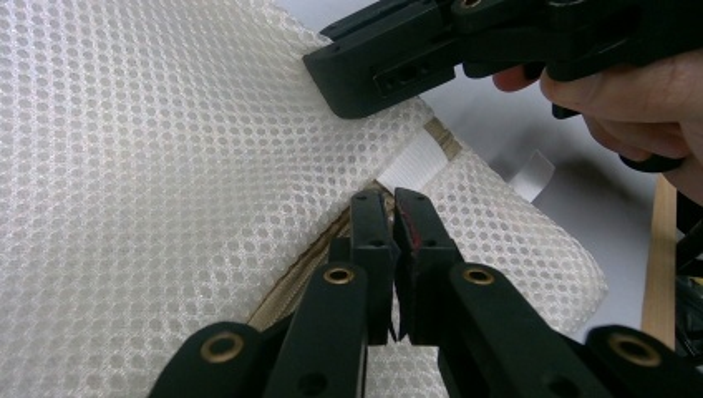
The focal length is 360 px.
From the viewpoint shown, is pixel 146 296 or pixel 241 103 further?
pixel 241 103

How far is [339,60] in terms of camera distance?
111 millimetres

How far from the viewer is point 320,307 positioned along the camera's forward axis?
6.4cm

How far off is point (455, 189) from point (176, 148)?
90 millimetres

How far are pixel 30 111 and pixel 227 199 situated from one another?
62 millimetres

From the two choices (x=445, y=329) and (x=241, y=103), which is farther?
(x=241, y=103)

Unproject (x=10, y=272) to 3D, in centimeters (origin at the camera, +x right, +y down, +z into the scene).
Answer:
(-8.4, 1.8, 8.8)

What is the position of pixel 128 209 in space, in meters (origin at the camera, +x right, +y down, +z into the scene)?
(-0.065, 0.003, 0.104)

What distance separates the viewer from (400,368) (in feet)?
0.296

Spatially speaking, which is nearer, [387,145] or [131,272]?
[131,272]

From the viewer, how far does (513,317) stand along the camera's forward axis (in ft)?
0.199

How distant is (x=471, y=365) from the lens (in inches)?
2.67

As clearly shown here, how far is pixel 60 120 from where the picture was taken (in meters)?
0.108

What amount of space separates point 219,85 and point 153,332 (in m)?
0.084

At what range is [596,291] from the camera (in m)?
0.115

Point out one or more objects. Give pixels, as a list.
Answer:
- mesh bag (168, 166)

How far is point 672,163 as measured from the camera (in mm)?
141

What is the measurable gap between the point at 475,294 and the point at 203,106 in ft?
0.349
